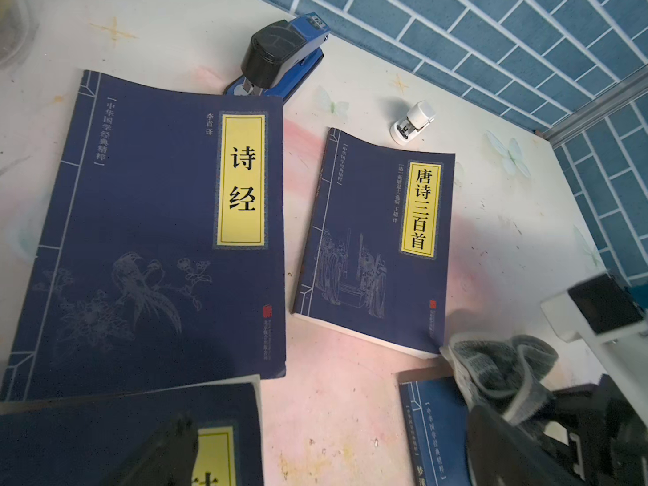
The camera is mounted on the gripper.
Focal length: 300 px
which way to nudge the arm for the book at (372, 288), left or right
Right
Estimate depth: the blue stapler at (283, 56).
Around 21.8 centimetres
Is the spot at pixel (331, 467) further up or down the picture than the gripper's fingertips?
Down
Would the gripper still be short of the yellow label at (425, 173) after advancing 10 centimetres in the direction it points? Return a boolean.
True
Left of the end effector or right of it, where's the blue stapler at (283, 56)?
Left
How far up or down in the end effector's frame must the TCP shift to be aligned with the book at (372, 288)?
Down: 5.6 centimetres
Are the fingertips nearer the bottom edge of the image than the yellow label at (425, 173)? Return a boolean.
True
